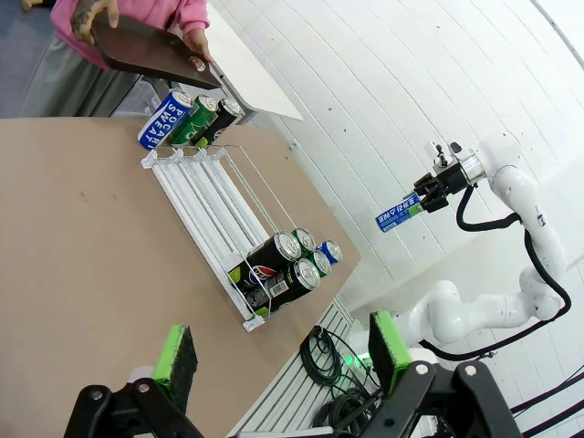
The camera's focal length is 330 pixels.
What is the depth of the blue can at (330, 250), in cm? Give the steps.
Physical size ≈ 5.1 cm
Opposite edges: (323, 242), (339, 260)
Size in the image = √((339 − 323)² + (260 − 242)²) = 24 px
Depth = focal length × physical size / size in the image = 330 × 5.1 / 24 = 70.1 cm
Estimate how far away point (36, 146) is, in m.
0.40
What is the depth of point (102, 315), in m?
0.38
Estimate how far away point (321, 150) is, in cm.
218.0
